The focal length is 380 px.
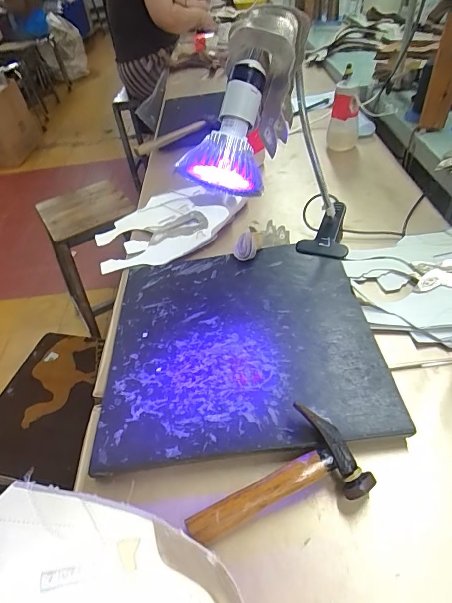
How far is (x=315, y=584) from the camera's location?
0.297 m

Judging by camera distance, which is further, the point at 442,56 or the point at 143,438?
the point at 442,56

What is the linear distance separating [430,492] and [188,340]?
0.285 m

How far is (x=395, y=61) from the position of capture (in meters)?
0.923

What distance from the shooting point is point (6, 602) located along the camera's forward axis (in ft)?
0.810

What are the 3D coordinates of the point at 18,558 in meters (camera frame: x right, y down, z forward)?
(-0.141, 0.174, 0.259)

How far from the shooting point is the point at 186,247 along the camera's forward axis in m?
0.631

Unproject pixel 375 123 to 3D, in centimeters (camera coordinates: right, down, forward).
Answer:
(32.2, -38.2, 82.1)

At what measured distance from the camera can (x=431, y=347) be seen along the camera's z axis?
443 millimetres

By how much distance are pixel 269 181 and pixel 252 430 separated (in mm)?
552

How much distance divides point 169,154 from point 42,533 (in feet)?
2.625

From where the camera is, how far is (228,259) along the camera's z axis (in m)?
0.560

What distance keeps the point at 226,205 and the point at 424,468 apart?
49.9cm

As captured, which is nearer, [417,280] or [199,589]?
[199,589]

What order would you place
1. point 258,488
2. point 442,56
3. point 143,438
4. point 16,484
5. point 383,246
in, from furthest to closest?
point 442,56
point 383,246
point 143,438
point 258,488
point 16,484

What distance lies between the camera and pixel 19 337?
5.233 feet

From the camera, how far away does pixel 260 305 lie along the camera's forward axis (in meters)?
0.486

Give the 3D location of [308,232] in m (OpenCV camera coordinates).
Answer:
(0.137, -0.115, 0.637)

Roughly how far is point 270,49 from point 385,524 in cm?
45.6

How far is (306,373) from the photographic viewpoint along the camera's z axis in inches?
16.11

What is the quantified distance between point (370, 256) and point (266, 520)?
1.287 ft

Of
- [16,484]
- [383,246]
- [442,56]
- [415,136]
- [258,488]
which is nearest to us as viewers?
[16,484]
